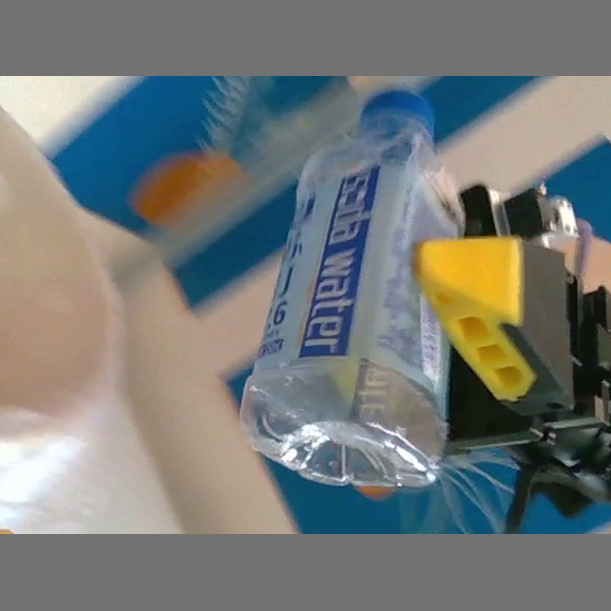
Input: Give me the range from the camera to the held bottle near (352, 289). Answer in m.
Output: Somewhere near 0.178 meters.
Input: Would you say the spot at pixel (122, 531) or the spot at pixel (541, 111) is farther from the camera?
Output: The spot at pixel (541, 111) is more distant.
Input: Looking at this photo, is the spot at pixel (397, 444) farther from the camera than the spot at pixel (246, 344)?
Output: No
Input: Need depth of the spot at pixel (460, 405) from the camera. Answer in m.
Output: 0.245 meters, roughly.
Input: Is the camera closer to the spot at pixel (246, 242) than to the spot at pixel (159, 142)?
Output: No
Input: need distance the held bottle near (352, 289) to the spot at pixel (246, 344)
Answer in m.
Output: The distance is about 0.687 meters.
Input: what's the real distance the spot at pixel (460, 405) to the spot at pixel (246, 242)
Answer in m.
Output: Just about 0.673 meters.
